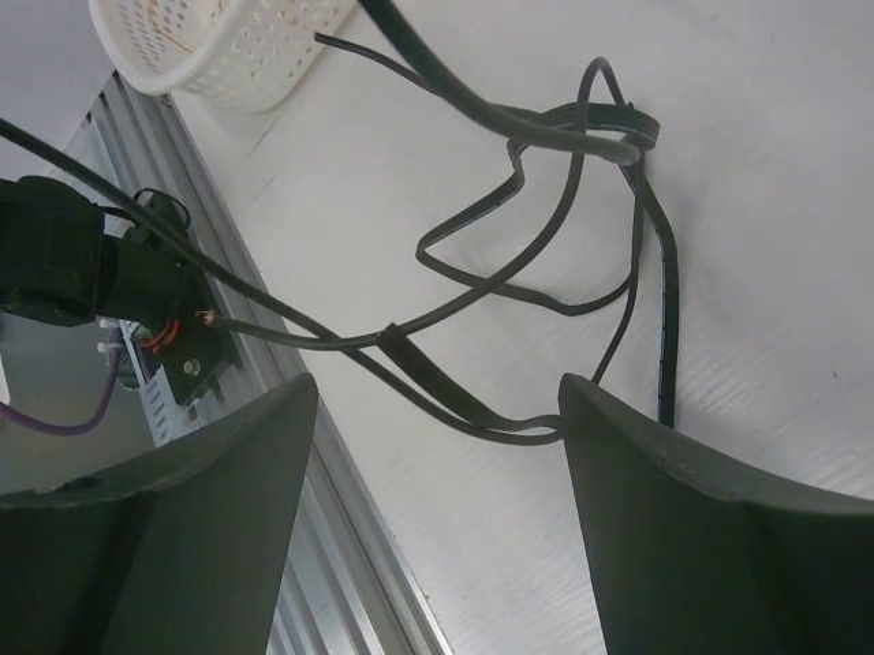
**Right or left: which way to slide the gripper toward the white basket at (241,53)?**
left

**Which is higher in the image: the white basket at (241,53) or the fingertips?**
the white basket at (241,53)

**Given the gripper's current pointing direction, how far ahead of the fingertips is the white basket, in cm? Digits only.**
29.3

